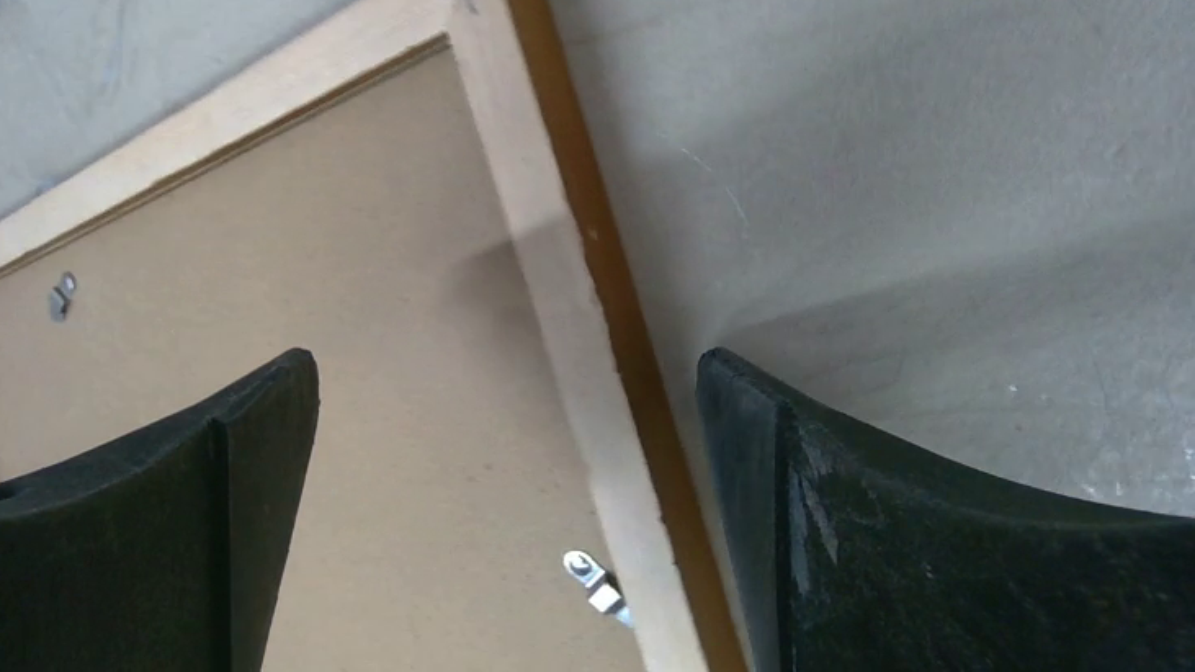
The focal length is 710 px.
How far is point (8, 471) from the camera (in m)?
0.330
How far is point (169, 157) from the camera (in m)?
0.203
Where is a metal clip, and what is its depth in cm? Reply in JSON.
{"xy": [595, 577], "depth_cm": 18.0}
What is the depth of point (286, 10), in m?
0.189
